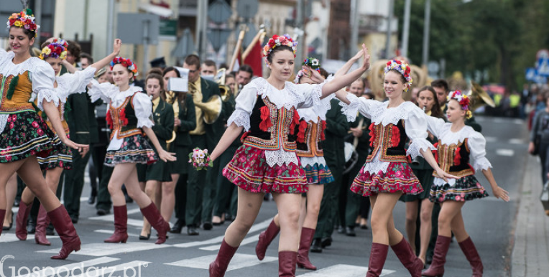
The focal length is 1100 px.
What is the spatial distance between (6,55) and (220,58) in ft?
75.7

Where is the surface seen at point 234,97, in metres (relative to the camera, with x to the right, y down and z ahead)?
(-0.55, -0.56, 15.13)

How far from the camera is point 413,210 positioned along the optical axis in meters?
12.1

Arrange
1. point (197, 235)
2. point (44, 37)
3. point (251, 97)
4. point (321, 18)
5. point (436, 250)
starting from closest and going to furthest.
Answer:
point (251, 97), point (436, 250), point (197, 235), point (44, 37), point (321, 18)

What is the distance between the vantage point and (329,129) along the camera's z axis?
12.4 metres

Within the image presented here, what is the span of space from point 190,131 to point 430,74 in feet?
173

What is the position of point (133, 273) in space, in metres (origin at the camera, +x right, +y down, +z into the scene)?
(-1.20, 1.14, 9.30)

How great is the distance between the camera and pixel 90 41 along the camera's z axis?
1262 inches

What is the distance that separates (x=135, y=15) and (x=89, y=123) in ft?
29.5

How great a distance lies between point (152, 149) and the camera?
12.0 m

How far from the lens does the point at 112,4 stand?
2440 cm

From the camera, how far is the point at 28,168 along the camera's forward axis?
948 centimetres

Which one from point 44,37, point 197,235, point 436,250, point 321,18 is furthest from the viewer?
point 321,18

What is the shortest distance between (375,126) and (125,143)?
311 centimetres

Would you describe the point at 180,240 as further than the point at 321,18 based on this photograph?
No

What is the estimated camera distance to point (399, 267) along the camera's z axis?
11695 millimetres

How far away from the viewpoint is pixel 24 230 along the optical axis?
11.2 m

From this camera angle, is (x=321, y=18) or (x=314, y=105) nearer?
(x=314, y=105)

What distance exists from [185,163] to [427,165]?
9.77ft

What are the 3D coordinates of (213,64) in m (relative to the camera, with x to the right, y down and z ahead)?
(-0.84, -1.01, 15.08)

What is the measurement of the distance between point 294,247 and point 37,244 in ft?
11.7

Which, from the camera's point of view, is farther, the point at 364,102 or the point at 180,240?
the point at 180,240

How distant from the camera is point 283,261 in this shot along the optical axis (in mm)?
8376
